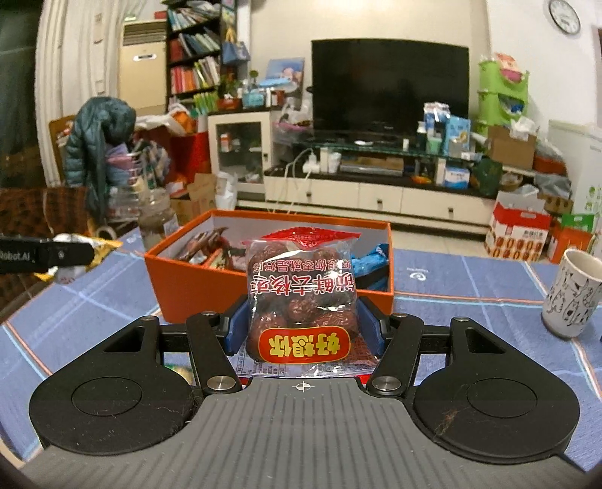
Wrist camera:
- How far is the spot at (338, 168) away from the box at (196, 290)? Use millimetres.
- Approximately 1401mm.
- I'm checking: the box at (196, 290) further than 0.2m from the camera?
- Yes.
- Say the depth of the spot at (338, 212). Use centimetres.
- Approximately 160.5cm.
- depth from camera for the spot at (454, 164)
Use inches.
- Approximately 53.6in.
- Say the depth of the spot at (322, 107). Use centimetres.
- Approximately 171.3cm.
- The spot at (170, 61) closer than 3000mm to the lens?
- Yes.
